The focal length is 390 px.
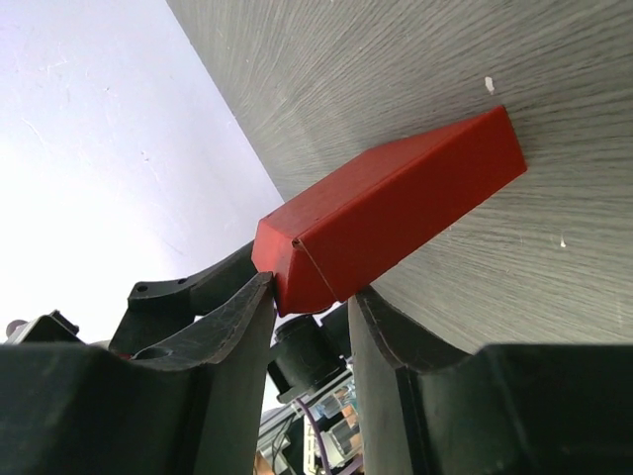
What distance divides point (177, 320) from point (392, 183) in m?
0.225

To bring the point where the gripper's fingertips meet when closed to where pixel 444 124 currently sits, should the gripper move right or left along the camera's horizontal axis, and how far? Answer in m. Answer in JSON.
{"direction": "right", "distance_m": 0.055}

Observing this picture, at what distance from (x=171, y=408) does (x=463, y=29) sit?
13.1 centimetres

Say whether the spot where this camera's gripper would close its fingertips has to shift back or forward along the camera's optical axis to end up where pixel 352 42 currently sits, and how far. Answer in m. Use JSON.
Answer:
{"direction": "forward", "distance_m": 0.036}

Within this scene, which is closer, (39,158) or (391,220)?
(391,220)

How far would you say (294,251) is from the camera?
0.122m

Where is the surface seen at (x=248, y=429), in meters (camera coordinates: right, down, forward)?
(-0.017, 0.046, 0.093)

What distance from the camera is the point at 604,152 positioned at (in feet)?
0.340

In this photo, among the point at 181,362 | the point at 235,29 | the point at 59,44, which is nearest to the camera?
the point at 181,362

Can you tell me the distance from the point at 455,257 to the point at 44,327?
0.866 ft

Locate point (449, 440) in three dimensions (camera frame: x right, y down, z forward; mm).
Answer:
(16, 25, 46)

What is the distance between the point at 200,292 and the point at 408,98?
0.197 meters

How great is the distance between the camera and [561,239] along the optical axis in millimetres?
136

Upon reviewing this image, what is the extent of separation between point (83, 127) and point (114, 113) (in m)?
0.055

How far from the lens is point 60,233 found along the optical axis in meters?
0.668

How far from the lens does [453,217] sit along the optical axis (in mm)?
131

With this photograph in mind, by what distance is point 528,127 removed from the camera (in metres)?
0.121

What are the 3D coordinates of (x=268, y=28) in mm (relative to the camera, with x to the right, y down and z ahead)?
(-35, -149, 274)

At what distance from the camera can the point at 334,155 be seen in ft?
1.003

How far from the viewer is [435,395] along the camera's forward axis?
0.048 metres

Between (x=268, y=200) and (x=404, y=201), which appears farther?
(x=268, y=200)

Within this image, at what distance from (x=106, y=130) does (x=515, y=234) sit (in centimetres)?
69.7

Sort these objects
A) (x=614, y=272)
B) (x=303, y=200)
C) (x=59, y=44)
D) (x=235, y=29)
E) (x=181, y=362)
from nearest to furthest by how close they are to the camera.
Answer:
(x=181, y=362) → (x=614, y=272) → (x=303, y=200) → (x=235, y=29) → (x=59, y=44)

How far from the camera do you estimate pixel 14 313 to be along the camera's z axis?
2.180ft

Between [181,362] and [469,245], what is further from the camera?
[469,245]

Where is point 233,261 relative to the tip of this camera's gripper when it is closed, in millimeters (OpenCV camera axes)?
(-57, 0, 128)

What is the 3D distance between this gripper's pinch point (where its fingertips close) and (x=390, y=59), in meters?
0.102
